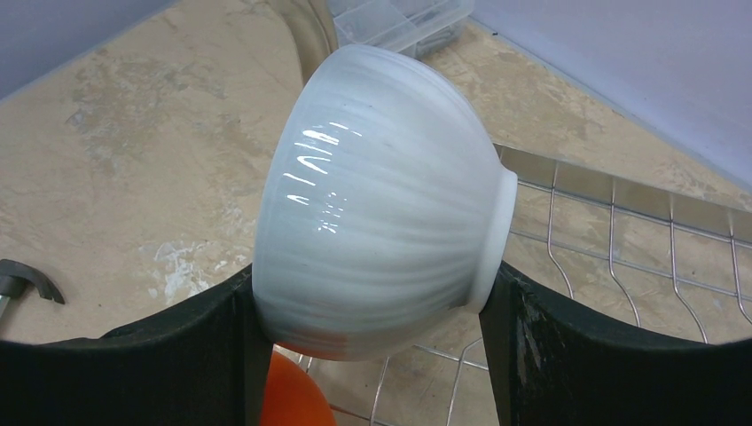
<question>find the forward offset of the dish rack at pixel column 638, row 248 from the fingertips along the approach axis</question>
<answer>0.080 m</answer>
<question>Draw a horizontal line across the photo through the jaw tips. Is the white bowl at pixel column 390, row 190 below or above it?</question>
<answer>Above</answer>
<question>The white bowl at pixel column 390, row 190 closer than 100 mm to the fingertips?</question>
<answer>Yes</answer>
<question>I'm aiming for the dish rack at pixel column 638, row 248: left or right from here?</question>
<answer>Right</answer>
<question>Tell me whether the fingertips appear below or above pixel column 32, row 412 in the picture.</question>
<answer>Above</answer>
